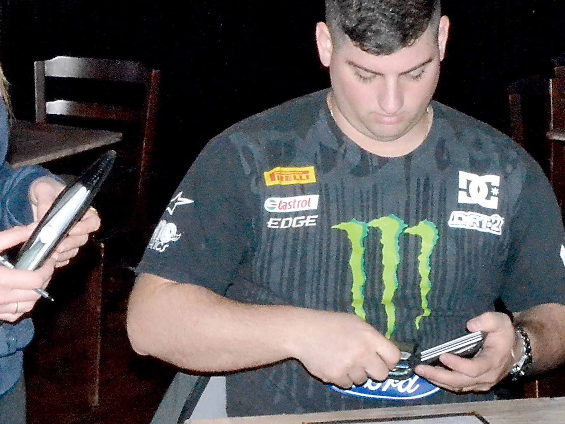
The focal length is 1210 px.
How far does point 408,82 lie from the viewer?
198cm

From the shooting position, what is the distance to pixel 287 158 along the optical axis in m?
2.02

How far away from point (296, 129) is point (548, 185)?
1.47 ft

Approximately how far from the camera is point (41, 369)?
13.7 feet

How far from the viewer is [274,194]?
1994 millimetres

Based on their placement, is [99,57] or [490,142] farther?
[99,57]

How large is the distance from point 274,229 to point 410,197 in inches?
9.1

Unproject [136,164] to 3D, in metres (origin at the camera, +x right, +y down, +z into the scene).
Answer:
(-0.71, -0.23, 5.89)

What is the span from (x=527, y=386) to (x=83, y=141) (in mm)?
1566

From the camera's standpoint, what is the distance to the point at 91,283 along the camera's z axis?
3.98 meters

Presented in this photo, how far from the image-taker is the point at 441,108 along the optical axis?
213cm

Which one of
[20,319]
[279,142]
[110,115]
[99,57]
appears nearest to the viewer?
[20,319]

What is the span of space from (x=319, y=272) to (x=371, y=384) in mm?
201

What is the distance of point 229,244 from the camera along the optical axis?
6.54ft

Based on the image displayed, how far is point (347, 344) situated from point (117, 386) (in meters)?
2.50

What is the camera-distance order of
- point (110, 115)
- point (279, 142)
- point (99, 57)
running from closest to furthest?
1. point (279, 142)
2. point (110, 115)
3. point (99, 57)

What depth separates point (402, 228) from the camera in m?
2.00

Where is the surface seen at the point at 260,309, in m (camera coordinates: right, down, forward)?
(-0.03, 0.15, 1.85)

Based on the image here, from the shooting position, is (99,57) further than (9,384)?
Yes

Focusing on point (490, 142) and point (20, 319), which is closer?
point (20, 319)

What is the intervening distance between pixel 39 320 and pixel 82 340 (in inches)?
8.4

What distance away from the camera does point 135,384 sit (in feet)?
13.6

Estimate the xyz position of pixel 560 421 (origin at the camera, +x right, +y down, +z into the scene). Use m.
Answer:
(0.41, 0.31, 1.80)
